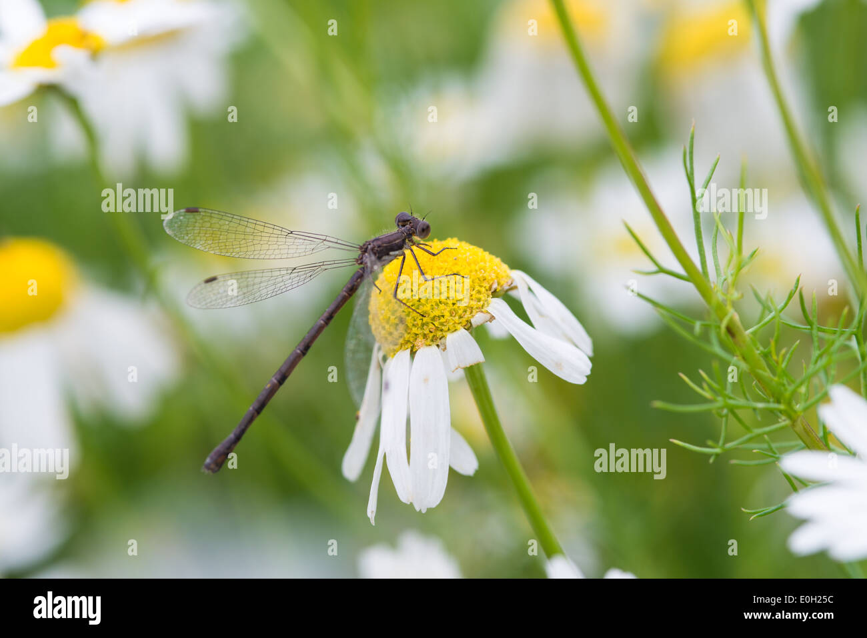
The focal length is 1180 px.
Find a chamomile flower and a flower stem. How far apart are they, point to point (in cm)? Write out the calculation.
Chamomile flower: at (439, 350), depth ≈ 12.3 cm
Flower stem: at (511, 459), depth ≈ 11.6 cm
Difference in the image plane ≈ 1.3 cm
Depth difference = 12.3 - 11.6 = 0.7 cm
Total distance = sqrt(difference in the image plane^2 + depth difference^2) = sqrt(1.3^2 + 0.7^2) = 1.5 cm
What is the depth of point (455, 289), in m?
0.12
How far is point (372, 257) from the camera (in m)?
0.15
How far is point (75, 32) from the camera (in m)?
0.17
